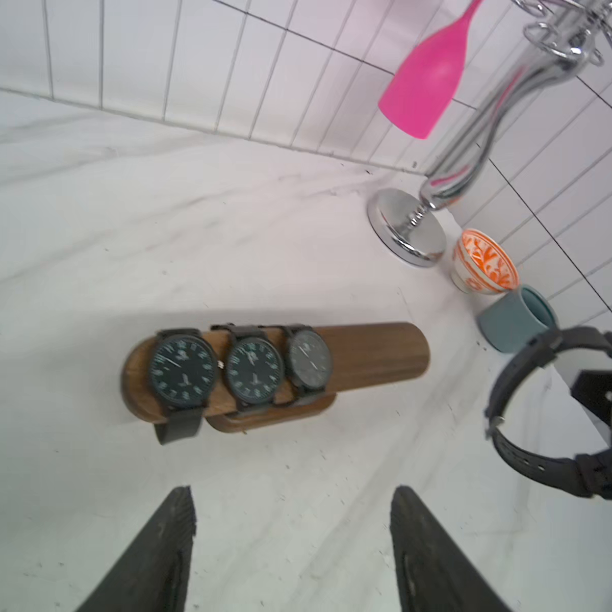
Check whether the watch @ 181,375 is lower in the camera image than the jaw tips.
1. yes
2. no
2.
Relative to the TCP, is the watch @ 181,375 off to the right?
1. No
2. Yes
1.
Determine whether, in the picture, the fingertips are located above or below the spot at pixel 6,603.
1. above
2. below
1.
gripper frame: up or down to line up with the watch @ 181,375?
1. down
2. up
1.
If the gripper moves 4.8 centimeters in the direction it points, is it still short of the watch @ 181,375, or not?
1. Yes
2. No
1.
